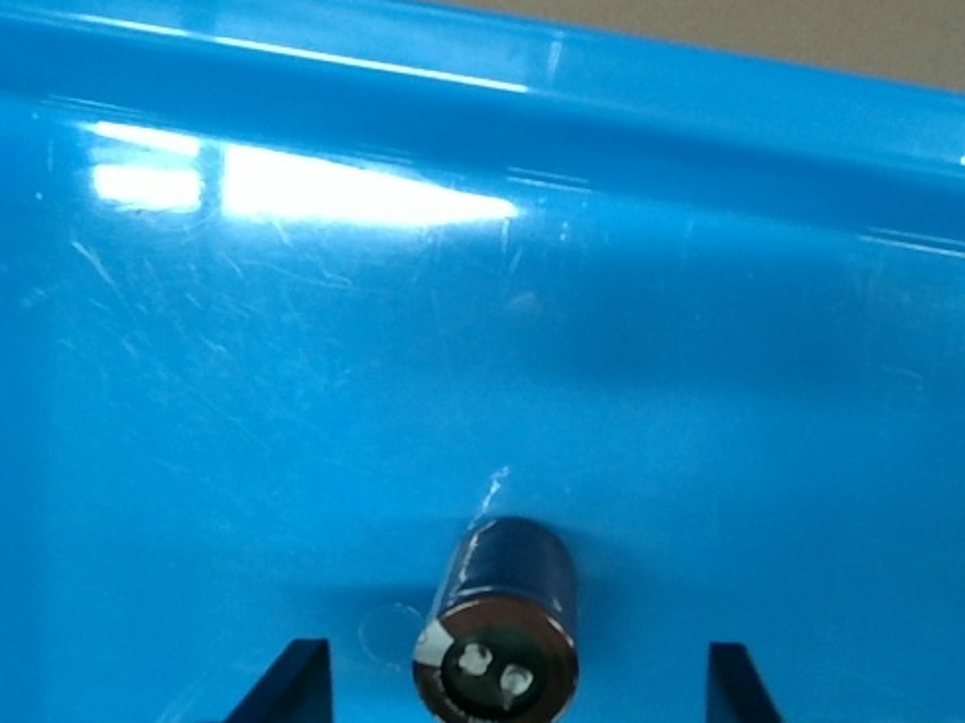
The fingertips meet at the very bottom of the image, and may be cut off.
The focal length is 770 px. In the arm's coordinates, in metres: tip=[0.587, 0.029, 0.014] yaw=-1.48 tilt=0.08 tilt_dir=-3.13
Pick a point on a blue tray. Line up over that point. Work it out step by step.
Blue tray: at (875, 440)
Spot straight below the gripper: (517, 697)
Offset right in the picture ≈ 0.082 m
Offset up in the picture ≈ 0.052 m
Picture right, in the arm's axes = (cos(yaw), sin(yaw)) = (cos(-1.48), sin(-1.48)) = (0.091, -0.996)
Picture up, in the arm's axes = (-sin(yaw), cos(yaw)) = (0.996, 0.091)
Move = offset right · picture right + offset up · picture up = 0.082 · (0.091, -0.996) + 0.052 · (0.996, 0.091) = (0.059, -0.077) m
New position = tip + move = (0.587, 0.029) + (0.059, -0.077) = (0.646, -0.048) m
Distance to move = √(0.059² + (-0.077)²) = 0.097 m
Lined up before moving (within 0.02 m)? 0.097 ≥ 0.02, so no
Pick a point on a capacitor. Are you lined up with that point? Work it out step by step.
Capacitor: at (501, 627)
Spot straight below the gripper: (517, 697)
Offset right in the picture ≈ -0.001 m
Offset up in the picture ≈ 0.027 m
Picture right, in the arm's axes = (cos(yaw), sin(yaw)) = (cos(-1.48), sin(-1.48)) = (0.091, -0.996)
Picture up, in the arm's axes = (-sin(yaw), cos(yaw)) = (0.996, 0.091)
Move = offset right · picture right + offset up · picture up = -0.001 · (0.091, -0.996) + 0.027 · (0.996, 0.091) = (0.027, 0.003) m
New position = tip + move = (0.587, 0.029) + (0.027, 0.003) = (0.614, 0.032) m
Distance to move = √(0.027² + 0.003²) = 0.027 m
Lined up (within 0.02 m)? 0.027 ≥ 0.02, so no
